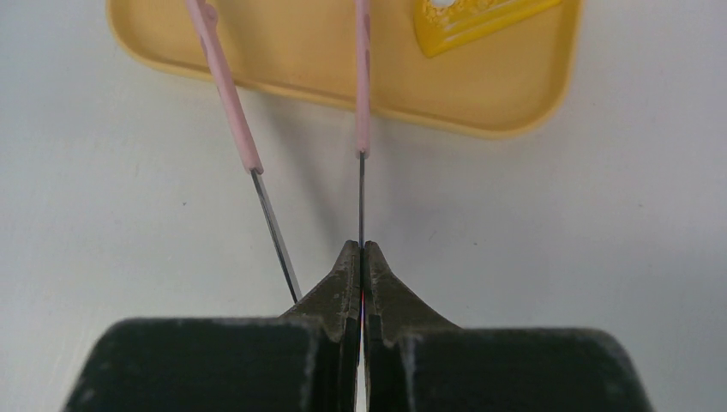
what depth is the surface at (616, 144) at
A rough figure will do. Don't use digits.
seventeen centimetres
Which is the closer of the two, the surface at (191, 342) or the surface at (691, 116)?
the surface at (191, 342)
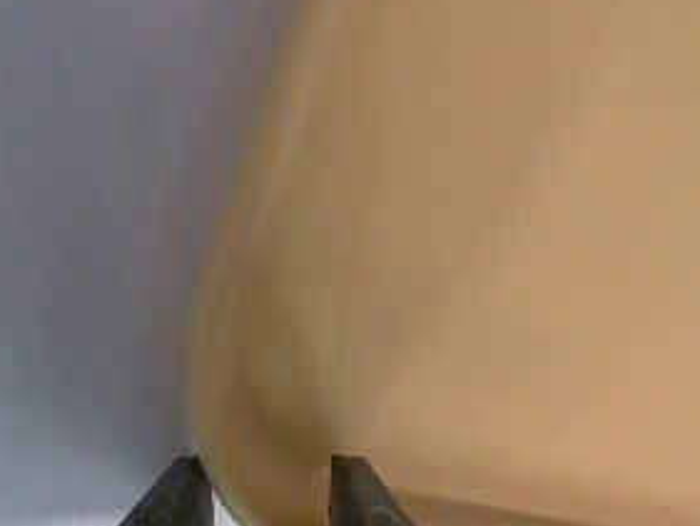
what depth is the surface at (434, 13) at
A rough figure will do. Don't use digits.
fourteen centimetres
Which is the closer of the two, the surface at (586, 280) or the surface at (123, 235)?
the surface at (123, 235)
